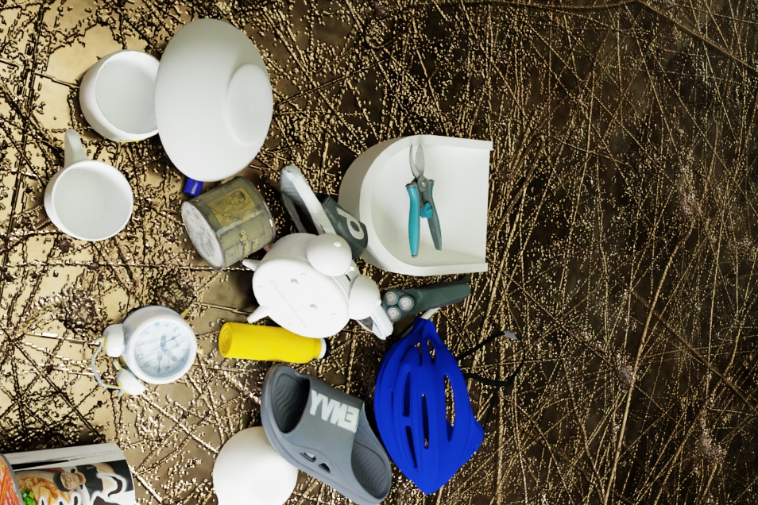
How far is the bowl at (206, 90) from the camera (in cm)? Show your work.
Edges: (211, 18), (211, 182)
Real span across the view ≈ 18.1 cm
Apparent span = 182 - 18 = 164 px
Focal length ≈ 730 px
Distance from the camera = focal length · real span / apparent span = 730 · 18.1 / 164 = 80.6 cm
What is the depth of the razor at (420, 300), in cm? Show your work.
Edges: (384, 308), (468, 281)
Real span across the view ≈ 12.4 cm
Apparent span = √((468 - 384)² + (308 - 281)²) = 88 px
Distance from the camera = focal length · real span / apparent span = 730 · 12.4 / 88 = 102.9 cm
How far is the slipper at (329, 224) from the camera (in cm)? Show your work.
Edges: (287, 165), (390, 335)
Real span across the view ≈ 25.0 cm
Apparent span = √((390 - 287)² + (335 - 165)²) = 199 px
Distance from the camera = focal length · real span / apparent span = 730 · 25.0 / 199 = 91.7 cm
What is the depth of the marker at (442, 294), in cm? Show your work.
Edges: (402, 291), (471, 276)
Real span across the view ≈ 10.1 cm
Apparent span = √((471 - 402)² + (291 - 276)²) = 71 px
Distance from the camera = focal length · real span / apparent span = 730 · 10.1 / 71 = 103.8 cm
